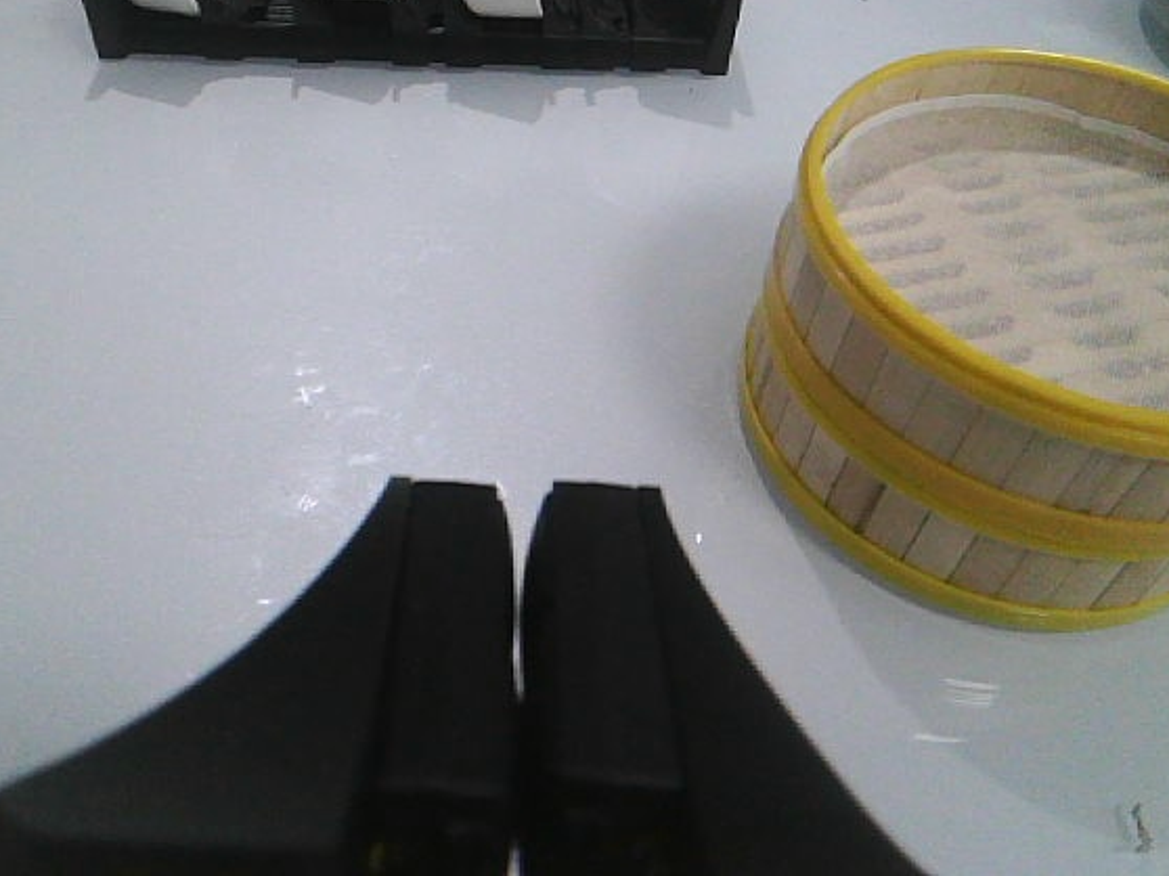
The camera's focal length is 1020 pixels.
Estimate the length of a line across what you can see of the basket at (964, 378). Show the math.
Real size ≈ 23.1 cm
Opposite edges: (964, 51), (964, 612)
Apparent size = 612 - 51 = 561 px
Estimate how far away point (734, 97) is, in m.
0.650
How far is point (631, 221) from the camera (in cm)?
56.9
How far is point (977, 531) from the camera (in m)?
0.377
